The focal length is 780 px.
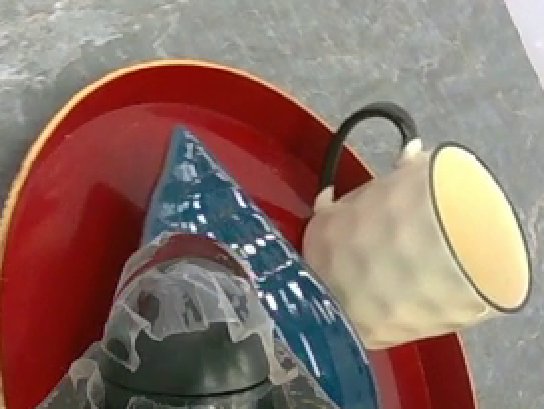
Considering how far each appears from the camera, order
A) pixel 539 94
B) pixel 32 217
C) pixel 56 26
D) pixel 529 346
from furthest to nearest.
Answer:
pixel 539 94 > pixel 529 346 > pixel 56 26 > pixel 32 217

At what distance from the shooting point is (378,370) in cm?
43.7

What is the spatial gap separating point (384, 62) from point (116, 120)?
289 millimetres

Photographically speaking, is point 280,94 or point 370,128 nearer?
point 280,94

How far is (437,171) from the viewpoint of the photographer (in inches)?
15.65

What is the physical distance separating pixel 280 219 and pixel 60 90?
0.139 m

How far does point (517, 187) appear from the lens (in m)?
0.690

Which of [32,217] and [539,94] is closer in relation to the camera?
[32,217]

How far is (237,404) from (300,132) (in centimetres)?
33.2

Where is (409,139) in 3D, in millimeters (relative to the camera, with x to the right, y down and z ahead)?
(66, -31, 391)

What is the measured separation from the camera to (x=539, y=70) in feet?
2.872

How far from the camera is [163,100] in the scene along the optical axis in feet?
1.245

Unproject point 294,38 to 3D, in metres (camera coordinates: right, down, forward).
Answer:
(0.013, -0.105, 0.509)

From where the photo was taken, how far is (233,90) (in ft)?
1.324

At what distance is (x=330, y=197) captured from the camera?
1.383 ft

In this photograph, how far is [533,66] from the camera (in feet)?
2.881

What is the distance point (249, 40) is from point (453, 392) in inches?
9.34

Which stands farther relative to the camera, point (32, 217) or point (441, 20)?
point (441, 20)

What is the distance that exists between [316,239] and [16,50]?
0.175 meters

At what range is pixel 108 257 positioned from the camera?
324 mm

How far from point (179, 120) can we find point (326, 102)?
0.479 ft

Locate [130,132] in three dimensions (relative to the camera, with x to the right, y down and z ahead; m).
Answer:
(-0.066, -0.033, 0.359)

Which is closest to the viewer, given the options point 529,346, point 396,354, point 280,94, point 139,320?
point 139,320
